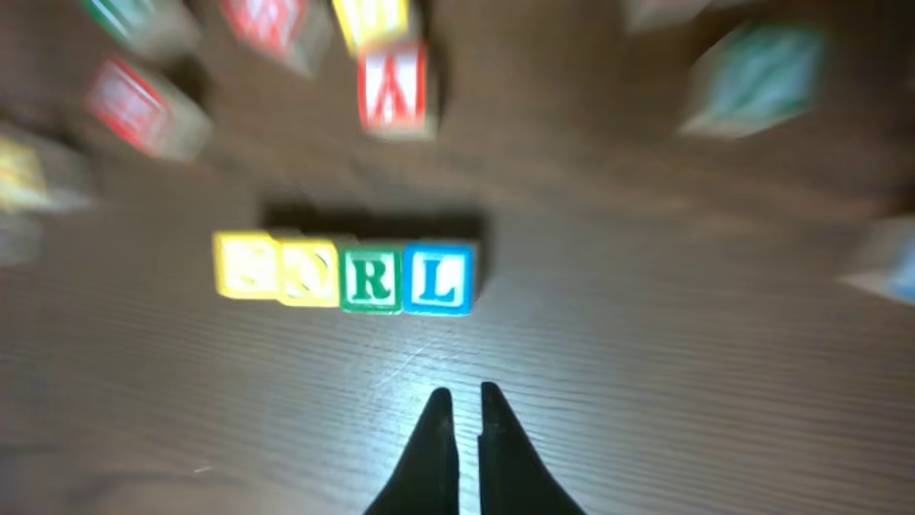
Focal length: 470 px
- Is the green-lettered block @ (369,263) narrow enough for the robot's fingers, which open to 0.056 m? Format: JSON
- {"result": true}
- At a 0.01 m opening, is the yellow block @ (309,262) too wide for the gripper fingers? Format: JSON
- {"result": true}
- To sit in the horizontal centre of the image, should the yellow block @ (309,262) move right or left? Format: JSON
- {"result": "right"}
